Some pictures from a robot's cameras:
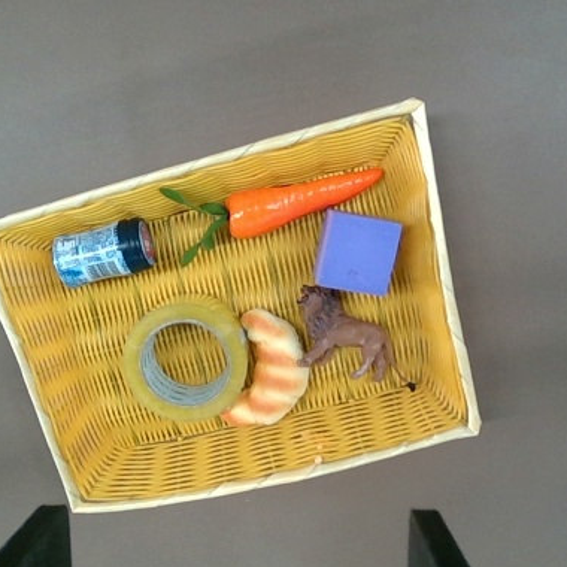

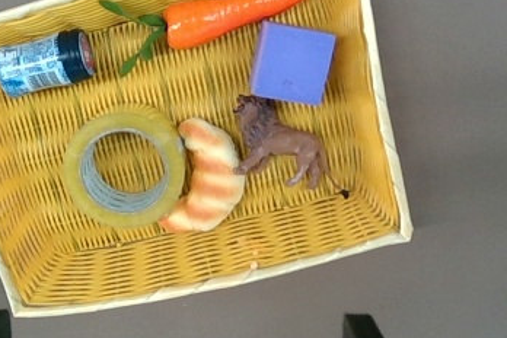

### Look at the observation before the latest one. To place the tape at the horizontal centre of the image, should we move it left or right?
right

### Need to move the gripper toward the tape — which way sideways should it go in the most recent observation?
left

